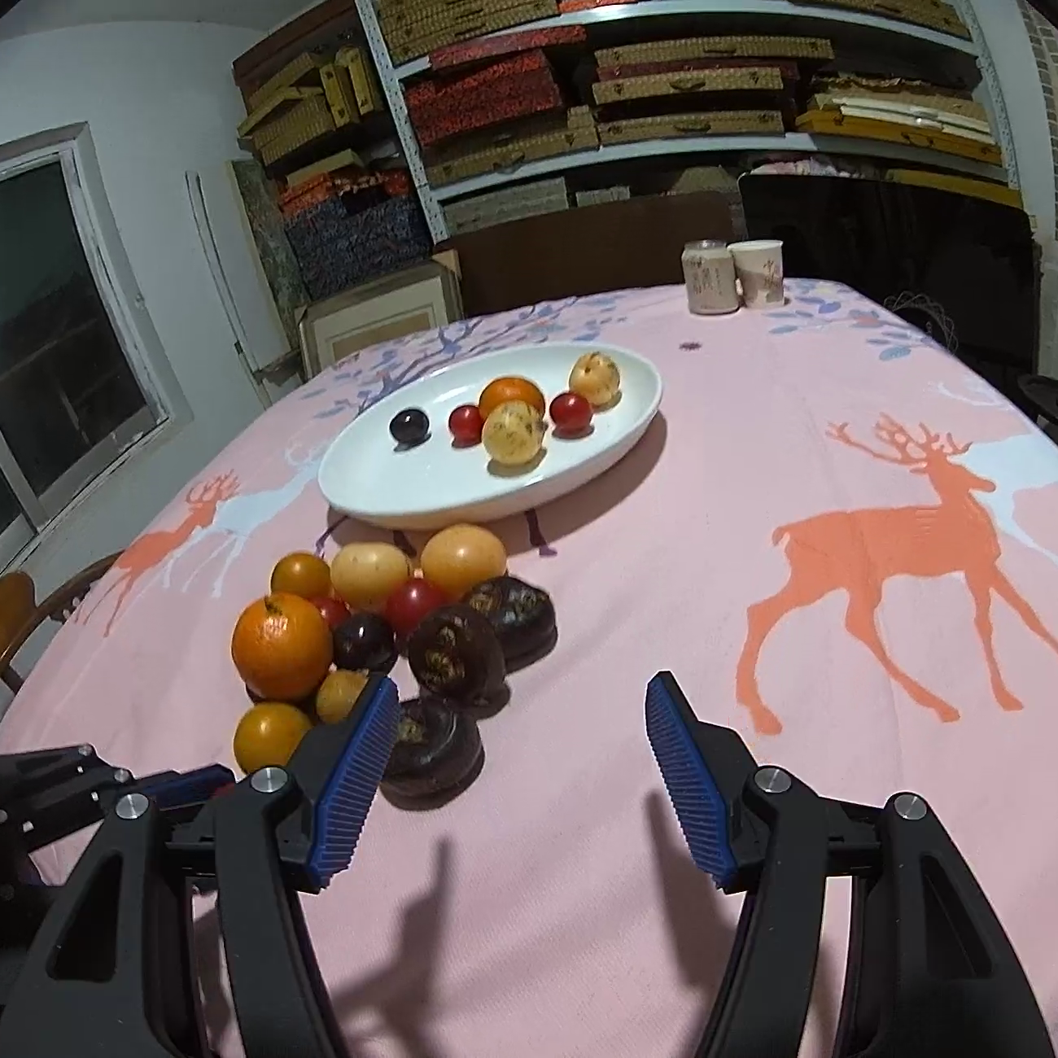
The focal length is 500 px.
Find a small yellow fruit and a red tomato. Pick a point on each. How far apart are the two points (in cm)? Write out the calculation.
Small yellow fruit: pixel (595, 376), depth ~ 34.9 cm
Red tomato: pixel (414, 596), depth ~ 22.3 cm
Offset in the image plane ~ 18.1 cm
Depth offset = 34.9 - 22.3 = 12.6 cm
Distance = sqrt(offset in the image plane**2 + depth offset**2) = sqrt(18.1**2 + 12.6**2) = 22.1 cm
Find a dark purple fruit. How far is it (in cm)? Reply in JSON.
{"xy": [365, 637], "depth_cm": 21.4}
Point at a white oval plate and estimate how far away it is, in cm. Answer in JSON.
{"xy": [428, 487], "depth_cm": 33.8}
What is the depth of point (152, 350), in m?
1.126
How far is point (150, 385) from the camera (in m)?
1.174
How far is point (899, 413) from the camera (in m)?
0.276
